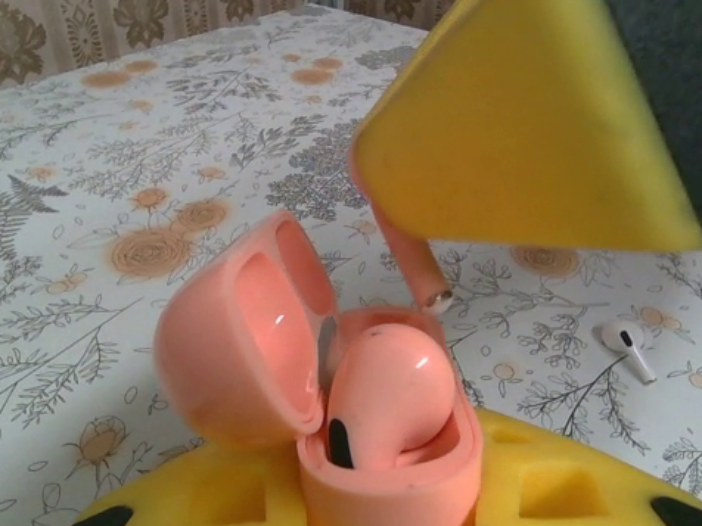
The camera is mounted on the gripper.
From the viewpoint of this photo, the surface at column 522, row 257 is 33 cm away.
In camera coordinates, the charging case @ column 391, row 478 has a depth of 6 cm.
The surface at column 47, row 39 is at a depth of 53 cm.
